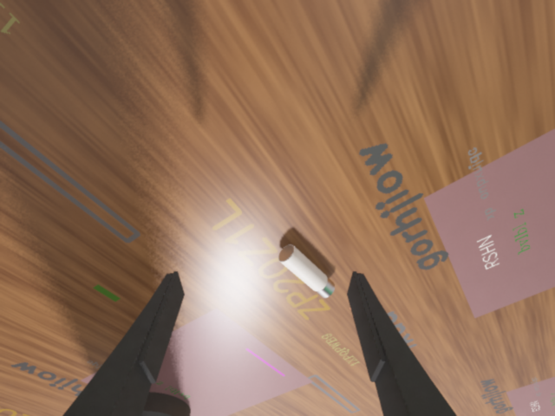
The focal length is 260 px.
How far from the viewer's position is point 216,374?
0.269 meters

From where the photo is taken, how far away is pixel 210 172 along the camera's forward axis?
0.153m

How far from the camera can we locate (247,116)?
0.452 ft

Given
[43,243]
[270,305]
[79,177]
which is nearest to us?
[79,177]

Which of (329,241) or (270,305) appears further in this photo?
(270,305)

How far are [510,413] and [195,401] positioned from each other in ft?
1.428

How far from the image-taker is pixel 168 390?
0.915ft

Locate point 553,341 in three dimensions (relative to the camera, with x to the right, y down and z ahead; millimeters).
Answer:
(291, 141, 277)

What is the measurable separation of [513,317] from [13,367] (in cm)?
46.6

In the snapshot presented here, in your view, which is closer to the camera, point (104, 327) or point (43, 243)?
point (43, 243)

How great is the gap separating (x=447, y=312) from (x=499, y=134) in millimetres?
164

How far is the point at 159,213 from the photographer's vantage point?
165 millimetres

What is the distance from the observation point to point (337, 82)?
13.2 centimetres

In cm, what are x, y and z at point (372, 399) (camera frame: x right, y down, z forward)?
(11.6, 23.3, 32.0)

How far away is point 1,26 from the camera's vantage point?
0.112 meters

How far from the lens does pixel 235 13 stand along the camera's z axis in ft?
0.376

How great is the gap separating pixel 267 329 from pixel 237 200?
0.442 feet
